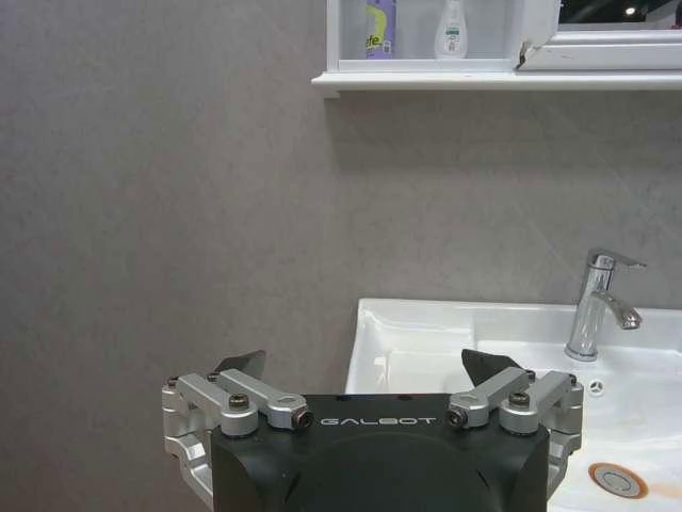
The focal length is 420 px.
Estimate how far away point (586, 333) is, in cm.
70.9
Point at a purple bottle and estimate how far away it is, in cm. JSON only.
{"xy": [379, 27], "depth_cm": 62.2}
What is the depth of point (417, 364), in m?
0.711
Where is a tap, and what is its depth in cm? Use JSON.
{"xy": [595, 296], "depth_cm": 67.9}
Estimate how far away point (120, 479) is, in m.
0.992
